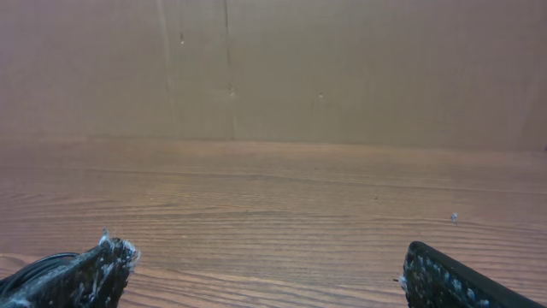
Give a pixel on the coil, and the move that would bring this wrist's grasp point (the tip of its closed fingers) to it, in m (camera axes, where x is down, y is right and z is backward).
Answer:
(34,267), offset (0.089, -0.254, -0.201)

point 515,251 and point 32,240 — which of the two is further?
point 32,240

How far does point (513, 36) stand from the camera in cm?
50.4

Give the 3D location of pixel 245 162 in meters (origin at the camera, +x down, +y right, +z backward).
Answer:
(0.020, -0.050, -0.550)

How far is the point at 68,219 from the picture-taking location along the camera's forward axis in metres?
0.403

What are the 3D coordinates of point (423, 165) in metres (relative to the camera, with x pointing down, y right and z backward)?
(0.024, 0.290, -0.524)

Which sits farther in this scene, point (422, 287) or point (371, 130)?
point (371, 130)

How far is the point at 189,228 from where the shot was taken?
382mm

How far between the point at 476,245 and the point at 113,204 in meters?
0.512

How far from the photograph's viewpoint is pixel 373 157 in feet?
1.831

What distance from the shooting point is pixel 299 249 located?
1.121ft

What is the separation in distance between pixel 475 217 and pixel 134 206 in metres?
0.501

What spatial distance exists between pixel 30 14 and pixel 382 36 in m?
0.741

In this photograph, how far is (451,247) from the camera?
0.338 metres

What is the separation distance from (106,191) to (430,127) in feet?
2.102

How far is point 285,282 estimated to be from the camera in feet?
0.979

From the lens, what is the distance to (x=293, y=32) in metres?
0.545

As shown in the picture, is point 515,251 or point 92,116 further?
point 92,116
